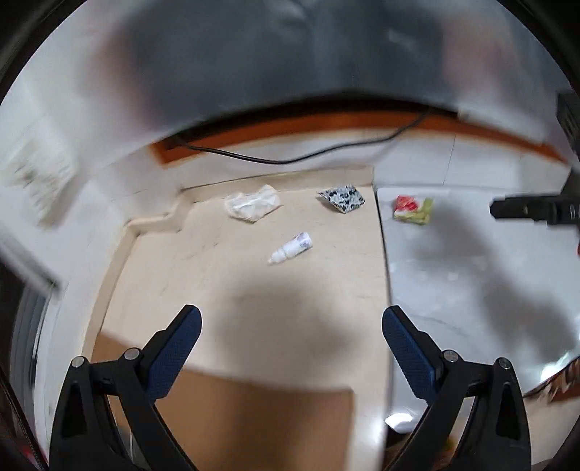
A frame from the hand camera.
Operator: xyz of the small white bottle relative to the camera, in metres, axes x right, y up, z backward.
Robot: [0.004, -0.003, -0.332]
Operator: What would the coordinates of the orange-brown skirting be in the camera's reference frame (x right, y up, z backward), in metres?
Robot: [0.055, 0.177, -0.296]
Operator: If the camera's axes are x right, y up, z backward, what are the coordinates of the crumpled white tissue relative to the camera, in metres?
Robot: [-0.065, 0.070, -0.380]
